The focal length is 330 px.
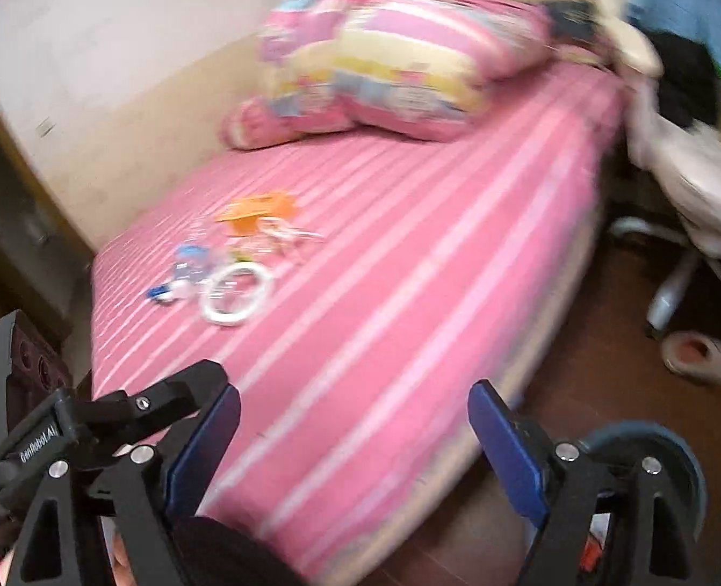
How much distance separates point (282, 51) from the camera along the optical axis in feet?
2.08

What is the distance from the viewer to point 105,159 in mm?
1263

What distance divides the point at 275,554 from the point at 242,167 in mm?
1059

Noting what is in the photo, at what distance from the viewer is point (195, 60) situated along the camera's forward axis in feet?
4.48

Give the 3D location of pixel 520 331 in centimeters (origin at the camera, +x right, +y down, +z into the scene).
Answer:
(23.2, 5.5, 44.2)

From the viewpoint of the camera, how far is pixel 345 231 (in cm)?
47.2

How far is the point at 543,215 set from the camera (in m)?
0.44

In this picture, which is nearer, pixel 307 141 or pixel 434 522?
pixel 434 522

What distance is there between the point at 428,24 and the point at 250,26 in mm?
1691

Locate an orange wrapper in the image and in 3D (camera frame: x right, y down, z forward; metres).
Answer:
(257, 208), at (-0.185, -0.152, 0.564)

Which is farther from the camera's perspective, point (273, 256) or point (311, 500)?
point (273, 256)

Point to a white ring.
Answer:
(235, 295)

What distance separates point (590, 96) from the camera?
56.6 centimetres

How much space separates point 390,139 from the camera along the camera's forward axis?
27.18 inches

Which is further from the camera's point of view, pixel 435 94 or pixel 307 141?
pixel 307 141

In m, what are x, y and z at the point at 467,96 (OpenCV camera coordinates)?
(0.198, -0.361, 0.512)

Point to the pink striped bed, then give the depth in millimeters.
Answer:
(407, 257), 395 millimeters

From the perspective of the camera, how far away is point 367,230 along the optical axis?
454 millimetres

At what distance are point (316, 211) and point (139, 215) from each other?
5.008 ft

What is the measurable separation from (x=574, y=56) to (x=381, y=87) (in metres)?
0.82

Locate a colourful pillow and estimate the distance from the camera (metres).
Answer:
(396,58), 0.511 metres

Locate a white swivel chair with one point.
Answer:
(703, 181)
